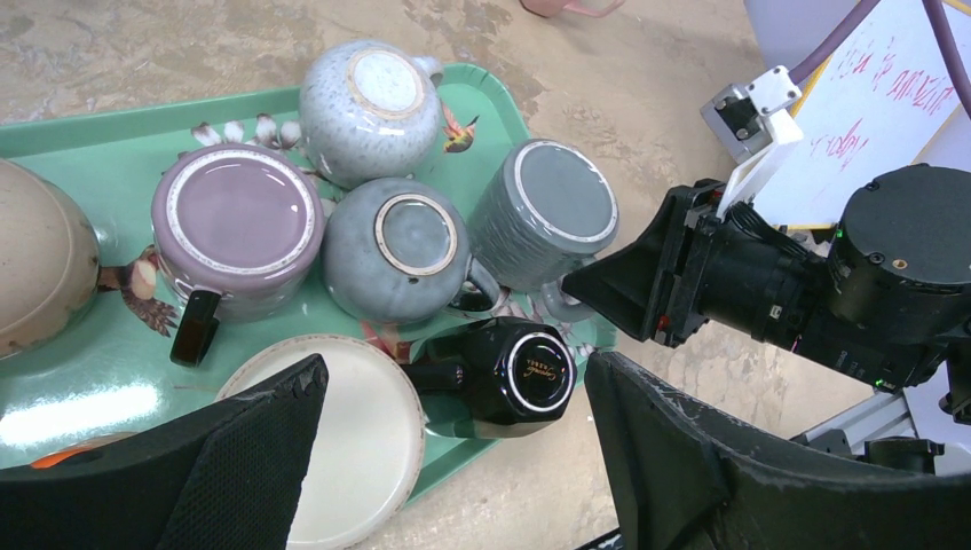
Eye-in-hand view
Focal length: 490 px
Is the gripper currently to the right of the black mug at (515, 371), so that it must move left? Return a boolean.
False
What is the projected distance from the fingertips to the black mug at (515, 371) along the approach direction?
71 mm.
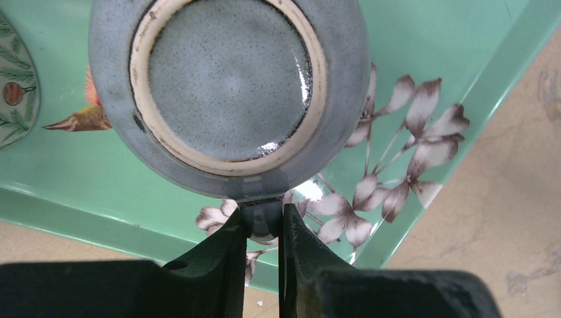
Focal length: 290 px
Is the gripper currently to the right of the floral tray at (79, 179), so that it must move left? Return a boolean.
True
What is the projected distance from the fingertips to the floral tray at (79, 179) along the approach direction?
33 mm.
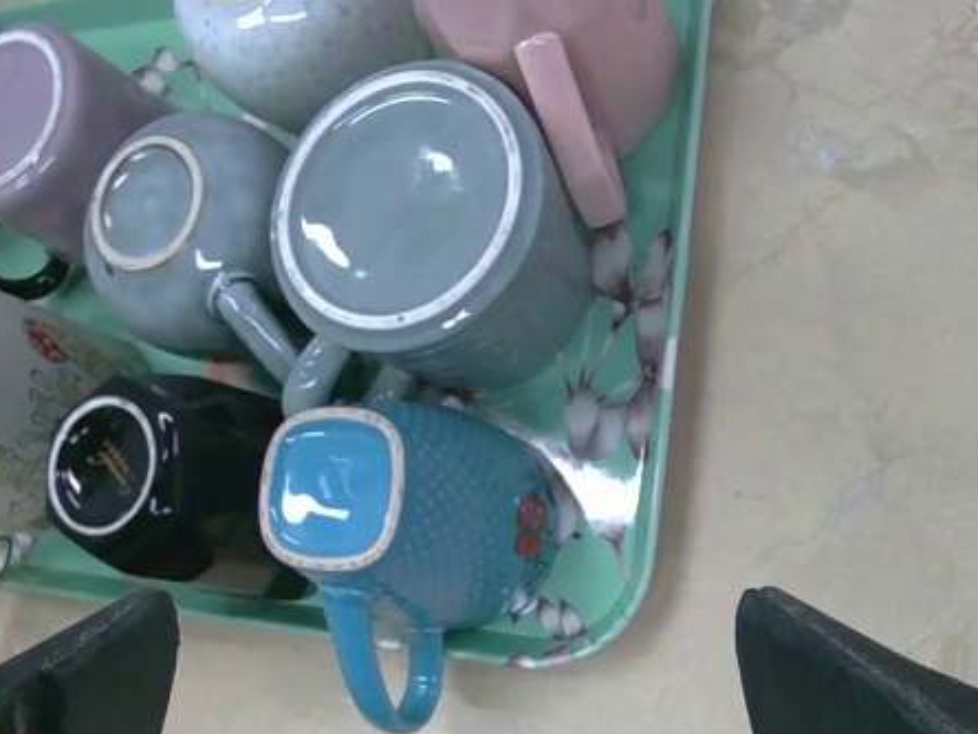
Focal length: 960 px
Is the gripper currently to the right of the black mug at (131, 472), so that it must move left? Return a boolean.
True
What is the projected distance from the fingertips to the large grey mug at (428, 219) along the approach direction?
189 mm.
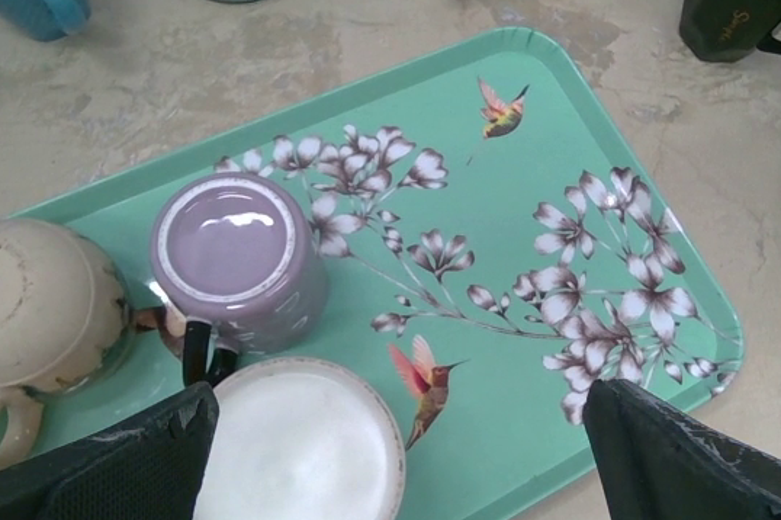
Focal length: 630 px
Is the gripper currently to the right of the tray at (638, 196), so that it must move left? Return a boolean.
False
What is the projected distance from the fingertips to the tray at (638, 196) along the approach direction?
273 mm.
